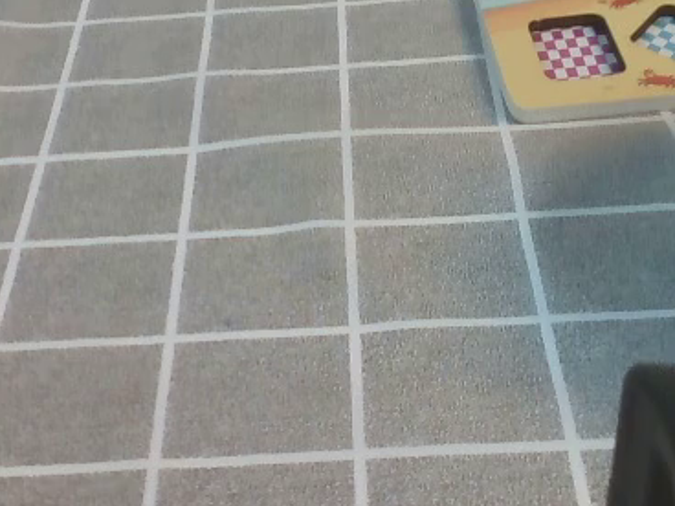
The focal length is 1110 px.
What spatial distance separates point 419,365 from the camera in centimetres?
28.0

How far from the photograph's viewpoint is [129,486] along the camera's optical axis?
0.261 m

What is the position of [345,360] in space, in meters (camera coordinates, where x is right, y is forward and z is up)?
(0.002, 0.283, -0.027)

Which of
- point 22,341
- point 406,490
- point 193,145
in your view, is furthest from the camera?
point 193,145

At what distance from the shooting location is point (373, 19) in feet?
1.301

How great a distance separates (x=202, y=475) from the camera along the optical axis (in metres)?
0.262

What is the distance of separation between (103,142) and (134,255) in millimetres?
58

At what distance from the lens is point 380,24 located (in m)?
0.393

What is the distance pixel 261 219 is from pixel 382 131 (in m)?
0.052

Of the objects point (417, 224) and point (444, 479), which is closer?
point (444, 479)

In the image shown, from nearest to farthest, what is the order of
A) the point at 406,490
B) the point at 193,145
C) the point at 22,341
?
the point at 406,490
the point at 22,341
the point at 193,145

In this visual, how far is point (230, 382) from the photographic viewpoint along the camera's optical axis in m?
0.281

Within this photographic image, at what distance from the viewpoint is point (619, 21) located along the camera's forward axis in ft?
1.223

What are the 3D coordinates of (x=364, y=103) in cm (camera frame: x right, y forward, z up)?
(0.9, 36.0, 4.8)

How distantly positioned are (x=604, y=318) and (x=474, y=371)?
37 mm

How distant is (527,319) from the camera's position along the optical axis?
0.945ft

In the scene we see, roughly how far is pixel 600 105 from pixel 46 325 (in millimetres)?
177

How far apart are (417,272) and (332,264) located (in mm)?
23

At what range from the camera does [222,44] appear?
0.393 metres

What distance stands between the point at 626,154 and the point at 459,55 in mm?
72

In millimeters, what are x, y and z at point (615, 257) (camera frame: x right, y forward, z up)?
(74, 301, -1)

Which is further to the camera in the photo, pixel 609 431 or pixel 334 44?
pixel 334 44

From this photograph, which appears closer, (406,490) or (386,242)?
(406,490)
